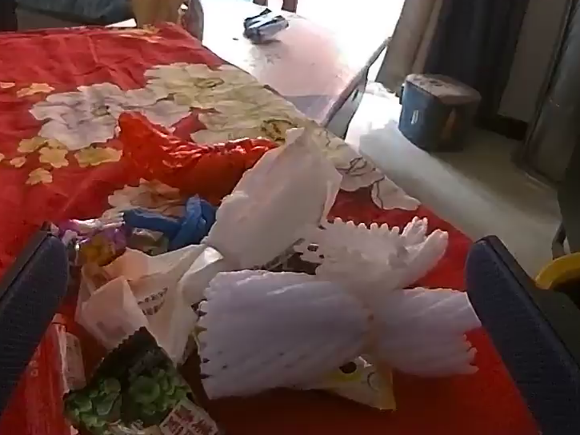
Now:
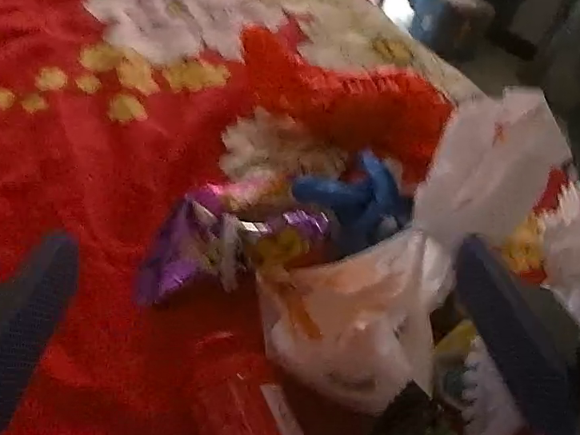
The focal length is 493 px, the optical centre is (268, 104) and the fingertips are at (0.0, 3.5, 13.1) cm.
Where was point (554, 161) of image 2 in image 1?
[332, 181]
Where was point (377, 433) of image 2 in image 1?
[113, 362]
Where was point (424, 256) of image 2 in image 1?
[198, 257]
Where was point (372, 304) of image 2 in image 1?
[135, 280]
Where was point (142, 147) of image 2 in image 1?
[40, 200]
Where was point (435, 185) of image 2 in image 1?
[224, 209]
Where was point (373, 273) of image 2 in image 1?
[142, 260]
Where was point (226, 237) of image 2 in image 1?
[64, 243]
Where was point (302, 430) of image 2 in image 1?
[82, 362]
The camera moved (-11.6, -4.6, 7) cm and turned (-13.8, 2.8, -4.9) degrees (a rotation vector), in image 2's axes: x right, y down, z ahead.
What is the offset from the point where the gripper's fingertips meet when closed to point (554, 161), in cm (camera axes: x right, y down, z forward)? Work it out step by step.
Same point in image 1: (332, 181)
Lens distortion: too large to triangulate
Estimated depth ≈ 20.2 cm
Right of the camera ≈ 13.4 cm
Down from the camera ≈ 2.7 cm
Offset = (right, down, depth) − fingertips = (13.4, 2.7, 20.2) − (0.0, 3.5, 13.1) = (13.4, -0.8, 7.1) cm
Is that point where the fingertips would close? no
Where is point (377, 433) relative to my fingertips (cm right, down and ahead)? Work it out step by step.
Same point in image 1: (113, 362)
Lens distortion: too large to triangulate
Estimated depth ≈ 12.6 cm
Right of the camera ≈ 3.4 cm
Down from the camera ≈ 10.3 cm
Offset = (right, down, depth) − fingertips = (3.4, 10.3, 12.6) − (0.0, 3.5, 13.1) = (3.4, 6.8, -0.5) cm
Is that point where the fingertips would close? no
